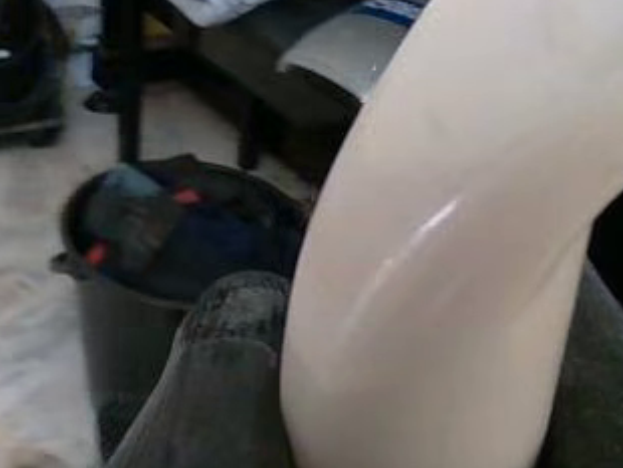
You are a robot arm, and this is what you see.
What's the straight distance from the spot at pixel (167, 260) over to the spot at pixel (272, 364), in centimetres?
80.9 cm.

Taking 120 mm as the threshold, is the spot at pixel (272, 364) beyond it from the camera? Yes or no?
No.

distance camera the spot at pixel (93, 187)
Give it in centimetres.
92.4 cm.

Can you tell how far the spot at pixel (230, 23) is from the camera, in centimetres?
96.1 cm.

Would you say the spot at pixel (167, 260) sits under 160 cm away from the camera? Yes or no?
Yes.

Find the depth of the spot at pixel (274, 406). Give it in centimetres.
6.2 cm.

